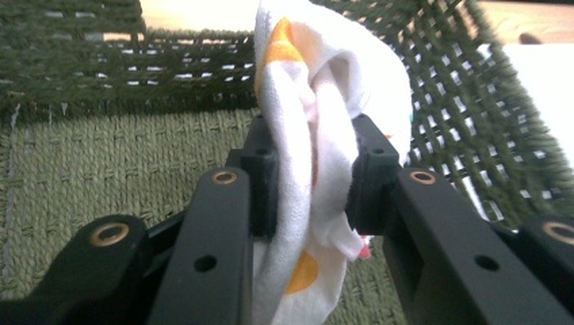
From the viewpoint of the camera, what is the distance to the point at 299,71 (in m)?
0.09

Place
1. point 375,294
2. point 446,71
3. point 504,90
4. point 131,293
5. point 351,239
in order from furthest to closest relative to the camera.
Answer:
point 375,294, point 446,71, point 504,90, point 351,239, point 131,293

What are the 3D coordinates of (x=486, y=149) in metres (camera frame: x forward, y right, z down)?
(0.155, 0.106, -0.007)

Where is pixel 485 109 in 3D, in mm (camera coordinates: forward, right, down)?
(153, 104, -28)

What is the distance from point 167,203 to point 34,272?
0.241 feet

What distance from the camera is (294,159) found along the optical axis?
3.45 inches

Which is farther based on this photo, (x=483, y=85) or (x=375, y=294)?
(x=375, y=294)

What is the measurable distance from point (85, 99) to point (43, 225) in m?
0.08

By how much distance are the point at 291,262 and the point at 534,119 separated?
0.13 m

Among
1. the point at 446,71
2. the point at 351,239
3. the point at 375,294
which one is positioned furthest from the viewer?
the point at 375,294

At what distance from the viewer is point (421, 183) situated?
0.252ft

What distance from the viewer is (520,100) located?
0.14 metres

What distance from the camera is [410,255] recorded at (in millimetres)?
76

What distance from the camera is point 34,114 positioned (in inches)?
7.19

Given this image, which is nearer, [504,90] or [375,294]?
[504,90]

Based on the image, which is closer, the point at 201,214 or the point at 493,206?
the point at 201,214

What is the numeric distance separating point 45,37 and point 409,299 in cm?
19.1

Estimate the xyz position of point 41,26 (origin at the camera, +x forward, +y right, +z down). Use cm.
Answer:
(13.8, -11.6, -6.5)

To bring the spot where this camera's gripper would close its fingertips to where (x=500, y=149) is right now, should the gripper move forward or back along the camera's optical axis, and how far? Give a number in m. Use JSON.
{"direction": "forward", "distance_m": 0.041}

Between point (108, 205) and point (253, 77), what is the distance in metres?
0.12

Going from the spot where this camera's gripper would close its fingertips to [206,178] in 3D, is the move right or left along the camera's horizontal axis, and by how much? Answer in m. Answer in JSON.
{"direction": "left", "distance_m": 0.026}

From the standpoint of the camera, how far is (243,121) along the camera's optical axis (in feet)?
0.72

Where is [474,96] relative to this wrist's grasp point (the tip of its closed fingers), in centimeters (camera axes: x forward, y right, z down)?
(5.0, 9.7, -3.1)

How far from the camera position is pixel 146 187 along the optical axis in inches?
7.27

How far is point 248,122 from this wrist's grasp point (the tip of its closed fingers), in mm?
120

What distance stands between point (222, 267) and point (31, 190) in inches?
6.98

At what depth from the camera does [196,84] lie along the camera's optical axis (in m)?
0.19
